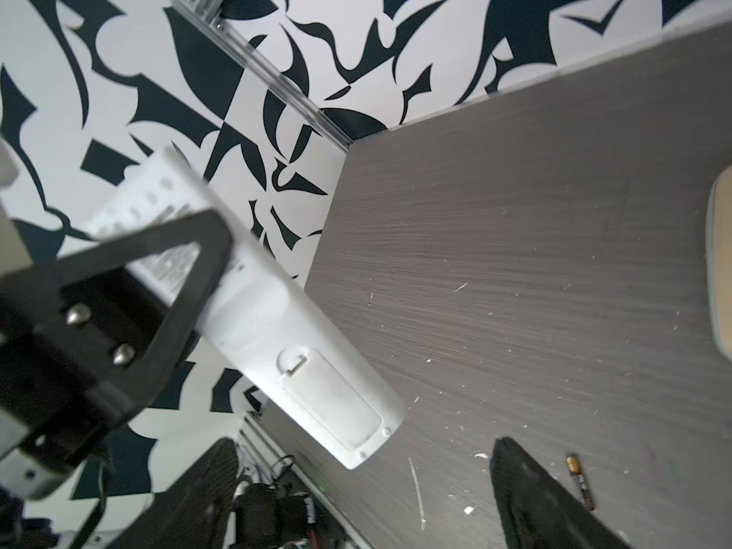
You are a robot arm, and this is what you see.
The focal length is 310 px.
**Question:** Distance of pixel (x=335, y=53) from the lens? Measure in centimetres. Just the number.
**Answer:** 63.1

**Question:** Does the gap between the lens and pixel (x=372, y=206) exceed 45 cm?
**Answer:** yes

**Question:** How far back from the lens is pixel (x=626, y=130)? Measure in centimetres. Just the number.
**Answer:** 38.7

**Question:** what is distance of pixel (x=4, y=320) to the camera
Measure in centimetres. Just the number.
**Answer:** 11.2

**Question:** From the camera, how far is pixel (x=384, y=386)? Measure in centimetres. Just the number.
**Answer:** 17.8

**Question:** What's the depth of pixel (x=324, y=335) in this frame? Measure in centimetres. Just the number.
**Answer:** 16.0

